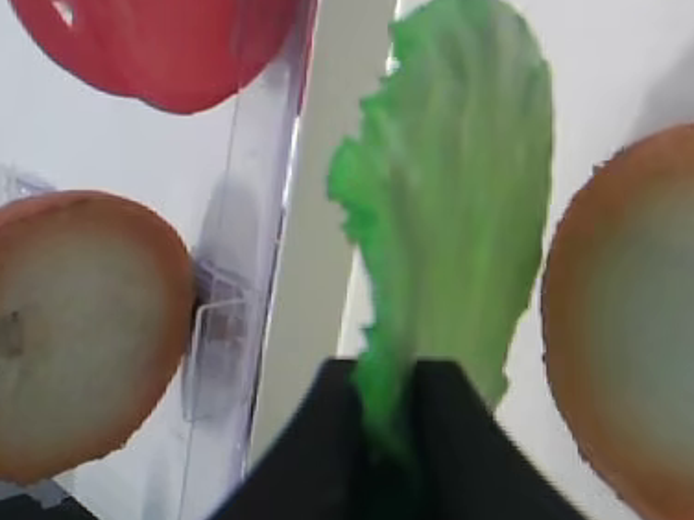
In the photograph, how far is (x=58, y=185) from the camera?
386 millimetres

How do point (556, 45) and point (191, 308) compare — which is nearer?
point (556, 45)

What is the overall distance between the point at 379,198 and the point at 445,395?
2.4 centimetres

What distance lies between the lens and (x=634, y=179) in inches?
7.87

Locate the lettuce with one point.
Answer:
(453, 190)

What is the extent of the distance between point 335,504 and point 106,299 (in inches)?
8.73

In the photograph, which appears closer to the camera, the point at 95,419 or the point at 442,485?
the point at 442,485

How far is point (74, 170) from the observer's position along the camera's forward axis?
1.238 ft

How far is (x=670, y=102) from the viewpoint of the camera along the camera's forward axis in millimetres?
208

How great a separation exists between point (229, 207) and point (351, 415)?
223 millimetres

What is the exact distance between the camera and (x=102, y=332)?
0.29 meters

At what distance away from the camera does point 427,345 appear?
0.12 meters

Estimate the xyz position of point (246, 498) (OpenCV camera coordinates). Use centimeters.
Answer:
(-0.9, 2.2, 8.4)

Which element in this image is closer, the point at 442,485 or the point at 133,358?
the point at 442,485

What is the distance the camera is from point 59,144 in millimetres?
383

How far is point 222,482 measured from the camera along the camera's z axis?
33.0 cm

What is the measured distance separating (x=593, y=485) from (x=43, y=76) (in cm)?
28.0

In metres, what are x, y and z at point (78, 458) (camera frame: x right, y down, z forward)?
(-0.086, 0.064, 0.299)
